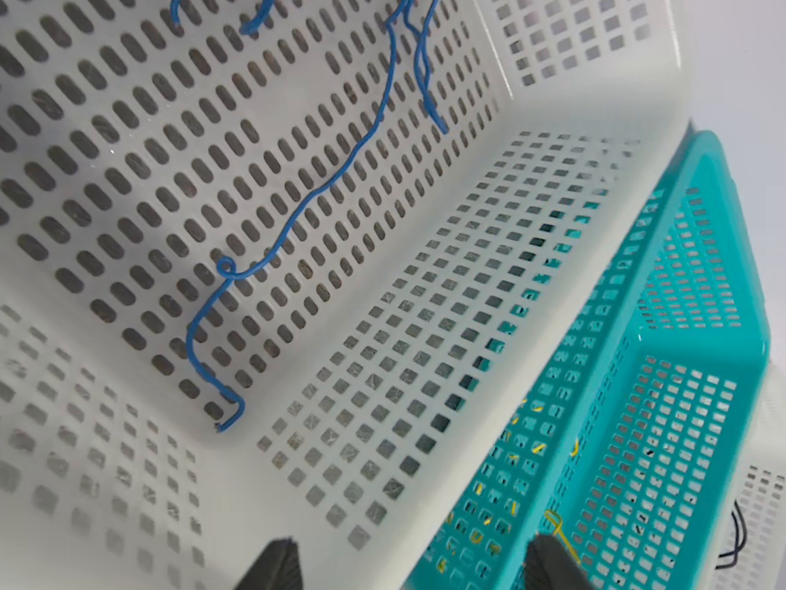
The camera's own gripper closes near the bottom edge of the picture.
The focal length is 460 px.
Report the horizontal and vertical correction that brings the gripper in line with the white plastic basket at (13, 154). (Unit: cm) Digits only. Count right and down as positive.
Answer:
(-13.7, -5.9)
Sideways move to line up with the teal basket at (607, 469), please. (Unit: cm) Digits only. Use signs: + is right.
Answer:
+19.5
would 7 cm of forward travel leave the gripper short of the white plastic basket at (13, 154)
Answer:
yep
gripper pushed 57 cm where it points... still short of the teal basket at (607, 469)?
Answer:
nope
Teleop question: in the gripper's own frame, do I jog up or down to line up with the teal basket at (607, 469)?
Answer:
down
